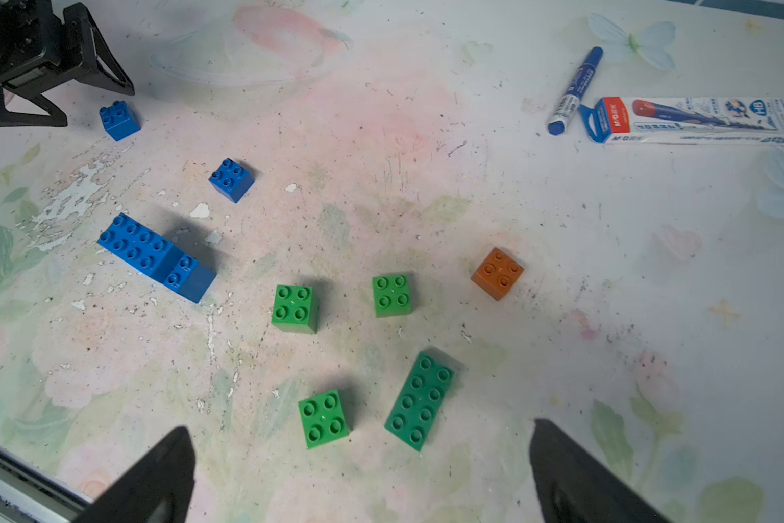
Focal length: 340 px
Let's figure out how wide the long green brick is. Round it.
~0.03 m.
